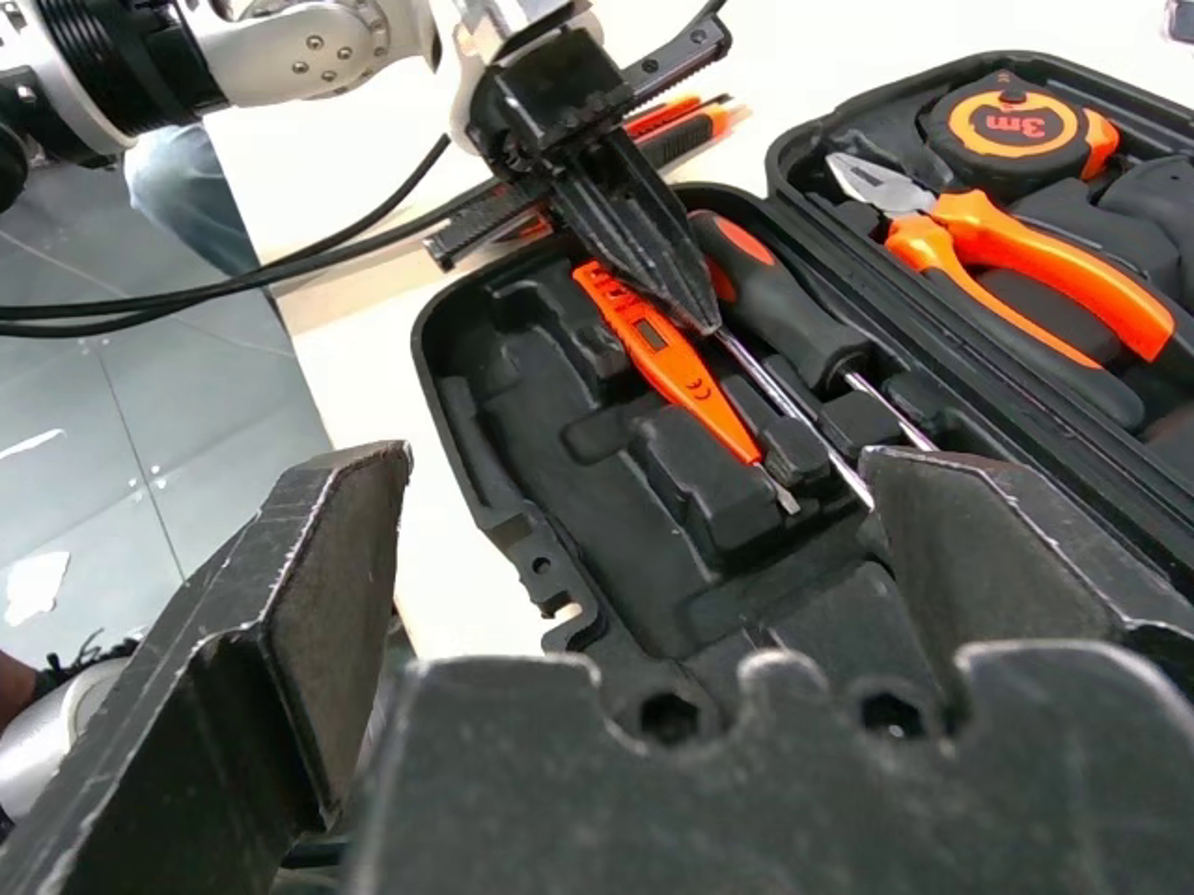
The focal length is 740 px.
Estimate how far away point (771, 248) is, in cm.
26.6
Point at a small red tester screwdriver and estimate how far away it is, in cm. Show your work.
Position in the image: (672, 364)
Edge pixels: (651, 384), (694, 351)
Size in the image = sqrt((694 - 651)^2 + (384 - 351)^2) = 54 px
True size: about 1.8 cm
Depth = focal length * true size / size in the image = 740 * 1.8 / 54 = 24.7 cm
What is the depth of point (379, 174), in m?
0.373
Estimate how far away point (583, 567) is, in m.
0.198
